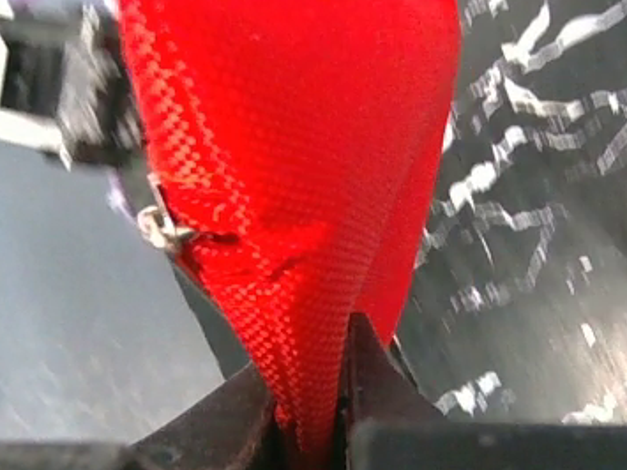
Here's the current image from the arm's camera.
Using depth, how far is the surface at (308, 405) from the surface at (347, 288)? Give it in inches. 0.7 inches.
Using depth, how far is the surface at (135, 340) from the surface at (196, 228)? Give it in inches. 18.0 inches.
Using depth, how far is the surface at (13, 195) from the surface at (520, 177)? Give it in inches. 17.9 inches.
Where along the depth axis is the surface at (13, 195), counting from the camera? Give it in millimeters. 621 millimeters.
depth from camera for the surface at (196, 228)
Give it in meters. 0.086 meters.
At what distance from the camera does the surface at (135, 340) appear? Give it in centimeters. 52.0 centimeters.
